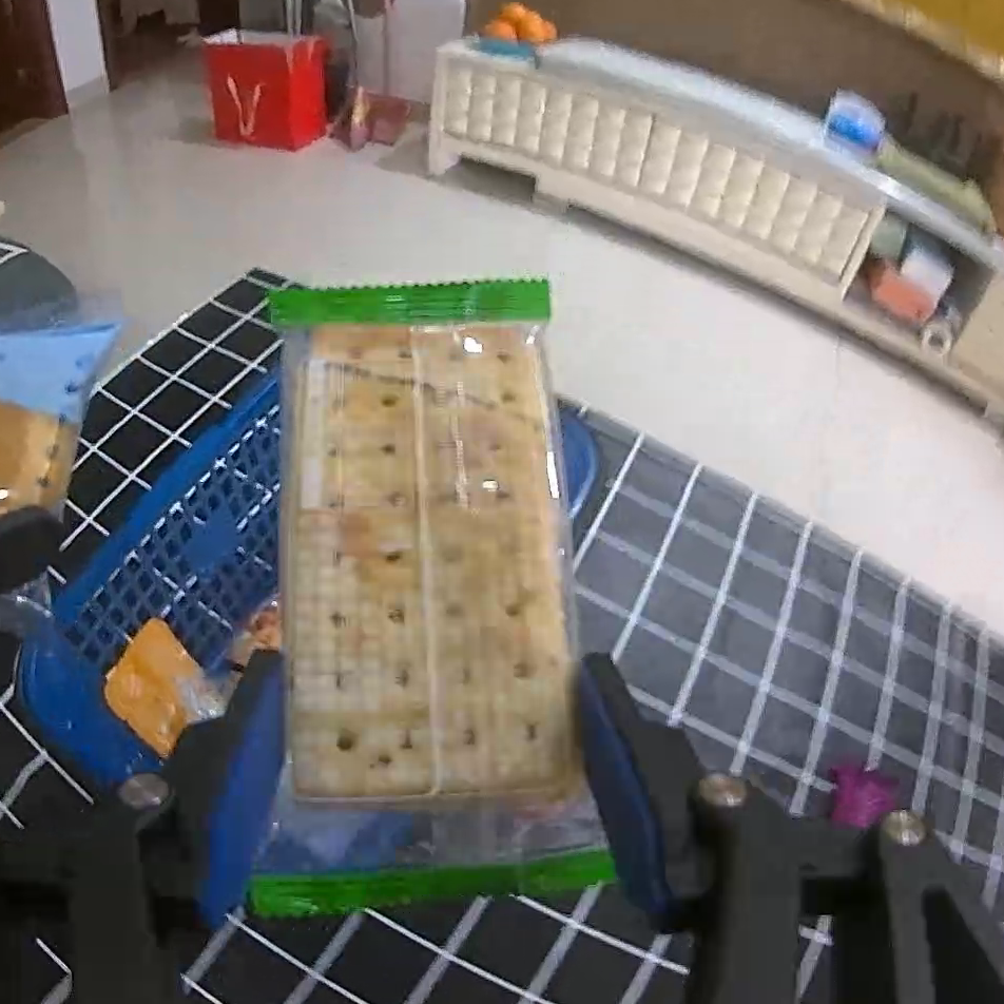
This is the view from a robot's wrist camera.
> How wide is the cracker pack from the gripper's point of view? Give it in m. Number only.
0.049
